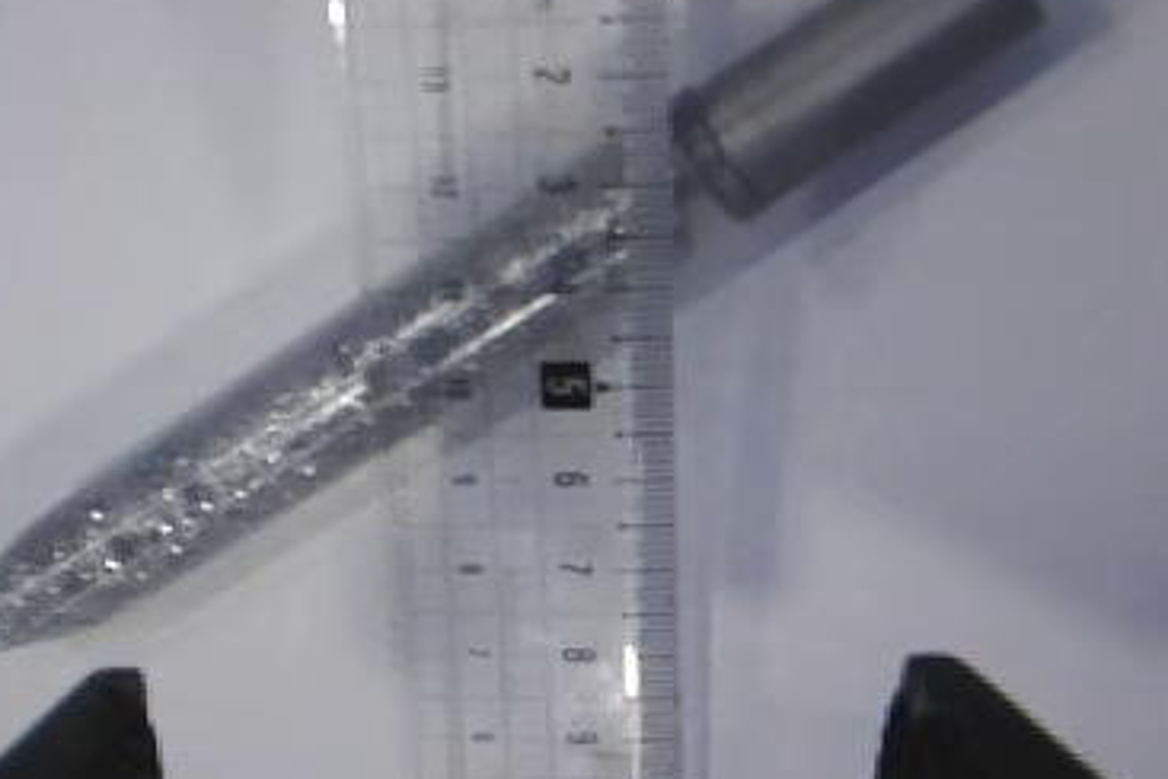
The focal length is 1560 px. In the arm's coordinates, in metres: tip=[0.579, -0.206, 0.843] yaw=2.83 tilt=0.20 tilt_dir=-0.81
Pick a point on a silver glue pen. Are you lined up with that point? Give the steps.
Silver glue pen: at (943, 7)
Going straight down, the gripper lands at: (574, 504)
Gap right in the image ≈ 0.032 m
Gap up in the image ≈ 0.049 m
Image right, in the arm's axes = (cos(yaw), sin(yaw)) = (cos(2.83), sin(2.83)) = (-0.952, 0.307)
Image up, in the arm's axes = (-sin(yaw), cos(yaw)) = (-0.307, -0.952)
Move = gap right × image right + gap up × image up = 0.032 × (-0.952, 0.307) + 0.049 × (-0.307, -0.952) = (-0.046, -0.037) m
Target = tip + move = (0.579, -0.206) + (-0.046, -0.037) = (0.533, -0.243) m
Length of the move = √((-0.046)² + (-0.037)²) = 0.059 m
Lined up (within 0.02 m)? 0.059 ≥ 0.02, so no
